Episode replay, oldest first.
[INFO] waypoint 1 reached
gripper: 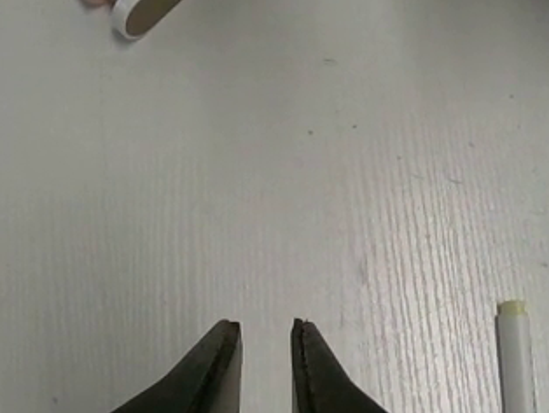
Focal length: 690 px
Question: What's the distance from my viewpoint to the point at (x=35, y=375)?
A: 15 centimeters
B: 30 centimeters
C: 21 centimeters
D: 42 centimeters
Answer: B: 30 centimeters

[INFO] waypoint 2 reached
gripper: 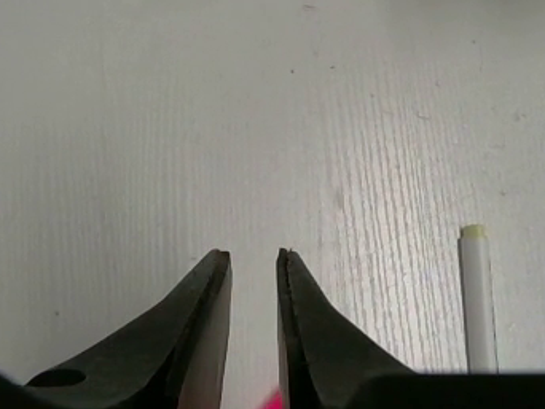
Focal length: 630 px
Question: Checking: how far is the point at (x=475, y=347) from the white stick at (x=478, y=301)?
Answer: 2 centimeters

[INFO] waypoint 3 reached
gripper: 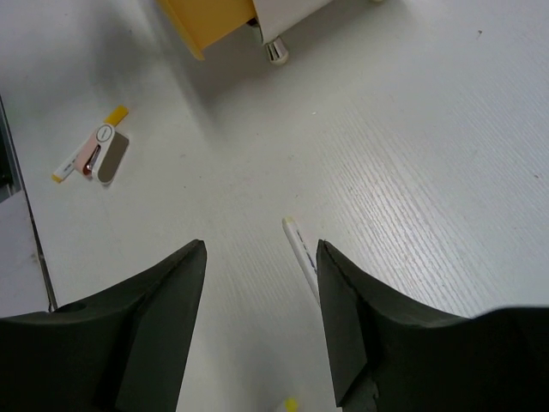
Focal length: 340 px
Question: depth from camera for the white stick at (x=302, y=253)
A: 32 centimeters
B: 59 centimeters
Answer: A: 32 centimeters

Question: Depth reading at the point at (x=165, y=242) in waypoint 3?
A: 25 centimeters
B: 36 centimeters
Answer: B: 36 centimeters

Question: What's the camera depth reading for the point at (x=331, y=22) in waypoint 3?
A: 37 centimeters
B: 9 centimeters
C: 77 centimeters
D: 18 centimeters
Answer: A: 37 centimeters

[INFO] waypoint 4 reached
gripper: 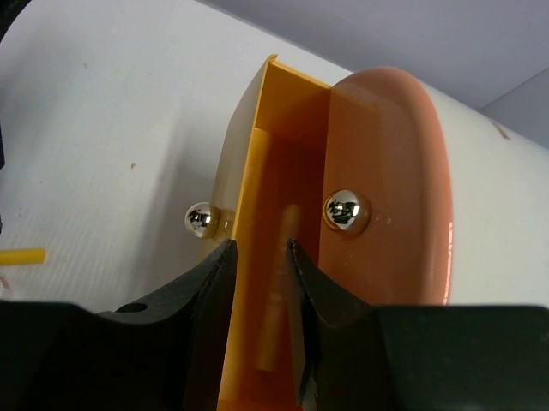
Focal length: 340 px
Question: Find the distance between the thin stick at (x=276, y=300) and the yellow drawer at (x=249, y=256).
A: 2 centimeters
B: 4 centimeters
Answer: B: 4 centimeters

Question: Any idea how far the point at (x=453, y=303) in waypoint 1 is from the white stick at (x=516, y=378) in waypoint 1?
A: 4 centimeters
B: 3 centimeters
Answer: A: 4 centimeters

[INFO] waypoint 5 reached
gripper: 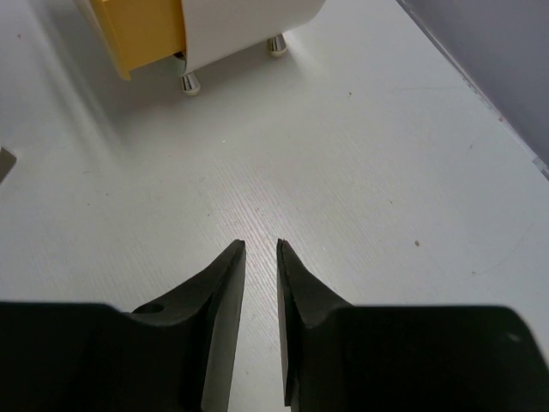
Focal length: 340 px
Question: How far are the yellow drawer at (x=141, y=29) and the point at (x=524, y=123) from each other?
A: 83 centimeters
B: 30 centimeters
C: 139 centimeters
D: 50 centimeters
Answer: D: 50 centimeters

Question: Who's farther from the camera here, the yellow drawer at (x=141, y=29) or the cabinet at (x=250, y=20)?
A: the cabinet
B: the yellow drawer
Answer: A: the cabinet

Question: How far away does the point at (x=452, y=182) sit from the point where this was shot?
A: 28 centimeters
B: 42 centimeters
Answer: B: 42 centimeters

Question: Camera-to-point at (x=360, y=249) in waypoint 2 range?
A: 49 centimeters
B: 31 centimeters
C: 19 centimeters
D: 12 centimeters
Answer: B: 31 centimeters

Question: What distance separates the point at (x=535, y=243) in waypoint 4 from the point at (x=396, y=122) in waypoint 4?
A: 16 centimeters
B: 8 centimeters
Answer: B: 8 centimeters

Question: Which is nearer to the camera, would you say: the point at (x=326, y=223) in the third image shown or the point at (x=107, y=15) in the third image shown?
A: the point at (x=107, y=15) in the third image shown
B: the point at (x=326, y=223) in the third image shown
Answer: B: the point at (x=326, y=223) in the third image shown

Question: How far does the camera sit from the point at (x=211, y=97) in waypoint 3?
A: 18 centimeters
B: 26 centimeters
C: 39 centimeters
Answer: C: 39 centimeters

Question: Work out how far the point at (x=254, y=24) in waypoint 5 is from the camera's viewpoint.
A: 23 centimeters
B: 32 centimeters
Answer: B: 32 centimeters

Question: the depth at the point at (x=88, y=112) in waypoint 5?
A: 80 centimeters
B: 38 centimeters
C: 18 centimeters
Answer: B: 38 centimeters

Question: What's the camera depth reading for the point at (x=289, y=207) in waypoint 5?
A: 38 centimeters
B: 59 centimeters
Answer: A: 38 centimeters

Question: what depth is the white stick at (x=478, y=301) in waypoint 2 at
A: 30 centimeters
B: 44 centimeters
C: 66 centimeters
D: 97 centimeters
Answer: A: 30 centimeters

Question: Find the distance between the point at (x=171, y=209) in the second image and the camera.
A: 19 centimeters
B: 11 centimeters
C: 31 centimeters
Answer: C: 31 centimeters

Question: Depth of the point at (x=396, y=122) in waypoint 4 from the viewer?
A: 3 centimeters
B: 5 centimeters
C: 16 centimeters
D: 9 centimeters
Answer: C: 16 centimeters

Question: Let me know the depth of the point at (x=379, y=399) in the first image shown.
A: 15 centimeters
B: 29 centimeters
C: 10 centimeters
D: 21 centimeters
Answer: B: 29 centimeters

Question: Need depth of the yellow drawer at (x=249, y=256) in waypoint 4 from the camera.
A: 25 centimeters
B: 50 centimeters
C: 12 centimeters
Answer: A: 25 centimeters

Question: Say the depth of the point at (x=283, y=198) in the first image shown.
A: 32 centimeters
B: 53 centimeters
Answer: A: 32 centimeters

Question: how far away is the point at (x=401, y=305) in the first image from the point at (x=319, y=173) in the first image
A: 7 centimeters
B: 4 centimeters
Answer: A: 7 centimeters

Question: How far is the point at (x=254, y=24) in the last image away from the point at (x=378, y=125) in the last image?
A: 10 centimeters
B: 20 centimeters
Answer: B: 20 centimeters

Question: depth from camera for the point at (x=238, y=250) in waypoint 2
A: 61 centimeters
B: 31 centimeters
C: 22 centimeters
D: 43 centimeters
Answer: B: 31 centimeters

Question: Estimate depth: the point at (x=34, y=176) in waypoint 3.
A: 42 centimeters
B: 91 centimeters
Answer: A: 42 centimeters

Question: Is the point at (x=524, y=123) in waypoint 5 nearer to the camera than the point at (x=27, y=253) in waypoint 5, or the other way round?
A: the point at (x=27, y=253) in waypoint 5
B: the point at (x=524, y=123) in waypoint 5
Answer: A: the point at (x=27, y=253) in waypoint 5

